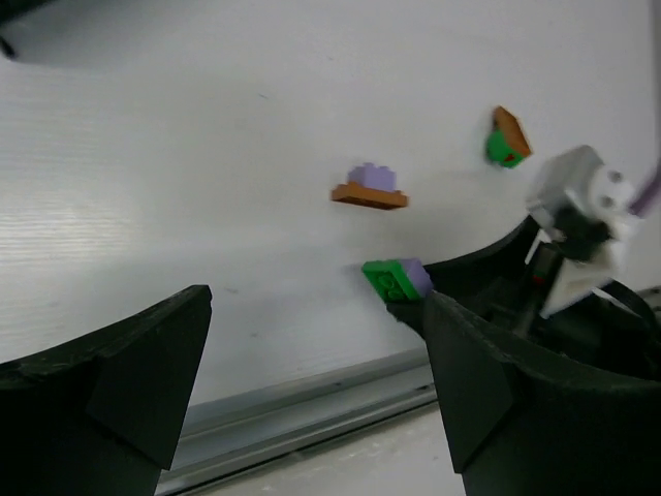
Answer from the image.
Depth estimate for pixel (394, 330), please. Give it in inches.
About 15.6 inches.
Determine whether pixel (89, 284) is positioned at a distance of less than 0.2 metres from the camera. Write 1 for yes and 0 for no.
0
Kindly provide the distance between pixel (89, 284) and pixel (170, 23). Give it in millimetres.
About 200 millimetres.
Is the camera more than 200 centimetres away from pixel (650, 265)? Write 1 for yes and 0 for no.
0
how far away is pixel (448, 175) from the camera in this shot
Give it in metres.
About 0.431 metres.
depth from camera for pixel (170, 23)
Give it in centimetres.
About 30.0 centimetres.
